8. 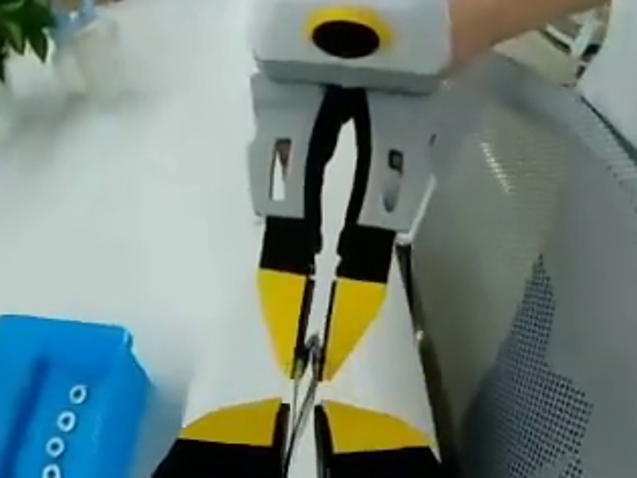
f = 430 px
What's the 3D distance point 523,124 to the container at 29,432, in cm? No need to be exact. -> Around 42 centimetres.
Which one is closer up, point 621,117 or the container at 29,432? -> Point 621,117 is closer.
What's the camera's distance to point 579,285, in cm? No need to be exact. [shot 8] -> Close to 21 centimetres.
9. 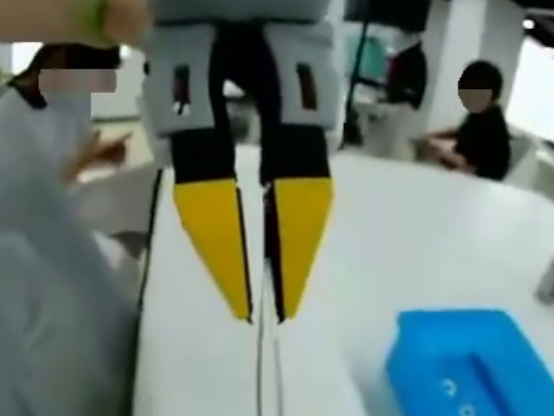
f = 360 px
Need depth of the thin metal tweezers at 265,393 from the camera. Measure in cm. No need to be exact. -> Estimated at 22 centimetres.
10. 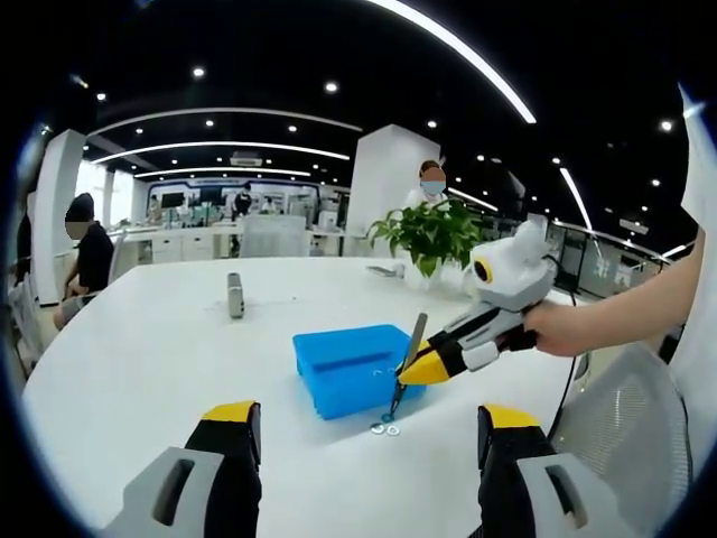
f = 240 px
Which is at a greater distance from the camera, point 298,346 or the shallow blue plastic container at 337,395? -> That's point 298,346.
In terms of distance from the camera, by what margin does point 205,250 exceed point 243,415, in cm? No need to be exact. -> Point 205,250 is 188 centimetres farther back.
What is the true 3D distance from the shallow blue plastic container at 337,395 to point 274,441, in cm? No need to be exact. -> About 9 centimetres apart.
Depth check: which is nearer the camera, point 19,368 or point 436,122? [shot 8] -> Point 436,122, it seems.
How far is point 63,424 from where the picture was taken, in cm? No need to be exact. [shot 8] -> About 24 centimetres.
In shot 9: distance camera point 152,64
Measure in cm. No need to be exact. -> The camera is 13 centimetres from point 152,64.
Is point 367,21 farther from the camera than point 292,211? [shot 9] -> Yep
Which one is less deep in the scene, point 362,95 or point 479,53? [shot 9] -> Closer: point 362,95
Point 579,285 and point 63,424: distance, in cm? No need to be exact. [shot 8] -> roughly 34 centimetres
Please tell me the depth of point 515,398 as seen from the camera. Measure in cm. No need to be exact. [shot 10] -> Close to 29 centimetres.
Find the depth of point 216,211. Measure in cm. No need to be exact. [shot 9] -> It's roughly 11 centimetres from the lens.
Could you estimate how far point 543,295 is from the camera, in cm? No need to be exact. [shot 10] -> Maybe 19 centimetres.
